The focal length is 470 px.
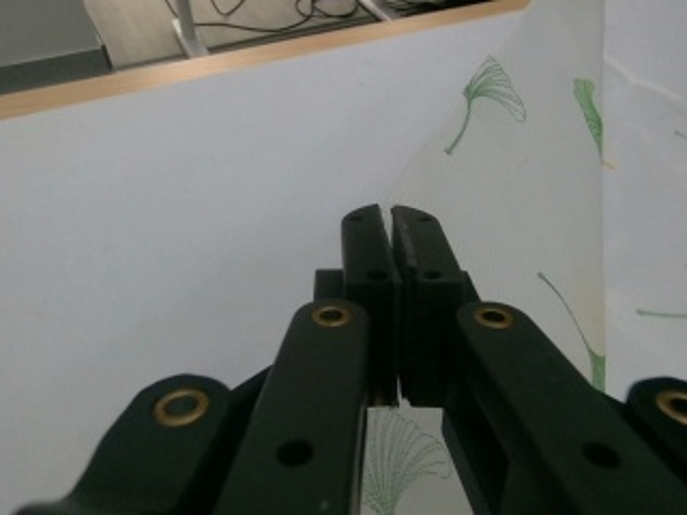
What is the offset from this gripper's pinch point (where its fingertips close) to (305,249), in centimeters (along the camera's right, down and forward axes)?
(-2.5, 0.1, 12.1)

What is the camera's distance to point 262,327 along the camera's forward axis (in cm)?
20.0

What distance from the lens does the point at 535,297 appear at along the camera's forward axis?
0.217 metres

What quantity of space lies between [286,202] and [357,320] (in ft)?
0.584

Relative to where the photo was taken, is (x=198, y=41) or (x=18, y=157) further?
(x=198, y=41)

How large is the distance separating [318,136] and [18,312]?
7.08 inches

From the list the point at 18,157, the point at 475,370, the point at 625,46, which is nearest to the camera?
the point at 475,370

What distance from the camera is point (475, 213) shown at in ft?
0.821

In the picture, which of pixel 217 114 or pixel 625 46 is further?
pixel 625 46

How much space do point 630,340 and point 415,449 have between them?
0.113 metres

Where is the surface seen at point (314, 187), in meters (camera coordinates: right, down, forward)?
(-0.016, -0.038, 0.257)

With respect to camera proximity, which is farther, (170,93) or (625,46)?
(625,46)

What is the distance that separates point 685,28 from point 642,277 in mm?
346

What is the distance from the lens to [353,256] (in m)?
0.095

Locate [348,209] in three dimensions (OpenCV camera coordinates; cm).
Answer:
(0.3, -2.6, 24.8)

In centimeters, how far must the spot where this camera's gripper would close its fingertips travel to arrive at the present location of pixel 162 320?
12.8

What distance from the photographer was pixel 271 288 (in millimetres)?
213

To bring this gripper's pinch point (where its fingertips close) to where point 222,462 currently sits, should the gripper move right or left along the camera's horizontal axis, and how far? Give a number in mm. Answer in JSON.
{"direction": "left", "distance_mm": 22}

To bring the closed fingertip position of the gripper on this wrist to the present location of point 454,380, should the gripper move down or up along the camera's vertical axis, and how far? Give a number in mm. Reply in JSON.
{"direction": "down", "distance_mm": 27}

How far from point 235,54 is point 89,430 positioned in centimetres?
27.7

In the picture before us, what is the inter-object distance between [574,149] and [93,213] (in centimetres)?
28.2

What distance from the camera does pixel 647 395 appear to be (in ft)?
0.200

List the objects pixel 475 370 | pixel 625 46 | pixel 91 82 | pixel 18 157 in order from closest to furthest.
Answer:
pixel 475 370 → pixel 18 157 → pixel 91 82 → pixel 625 46

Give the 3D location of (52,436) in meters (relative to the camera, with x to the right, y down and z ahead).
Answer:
(-0.104, 0.064, 0.167)

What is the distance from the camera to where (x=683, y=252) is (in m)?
0.237

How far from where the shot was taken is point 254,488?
48mm

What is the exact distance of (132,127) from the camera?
0.921 ft
